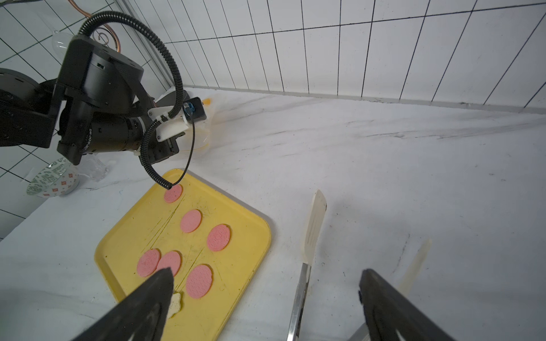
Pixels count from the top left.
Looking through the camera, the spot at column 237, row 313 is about 25.8 centimeters away.
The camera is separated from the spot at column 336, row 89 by 48.2 centimeters.
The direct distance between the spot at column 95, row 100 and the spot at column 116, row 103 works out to 2.0 centimeters.
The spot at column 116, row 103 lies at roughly 24.7 centimeters from the camera.
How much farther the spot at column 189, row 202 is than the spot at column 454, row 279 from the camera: 17.2 centimeters.
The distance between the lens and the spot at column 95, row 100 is 23.2 centimeters.
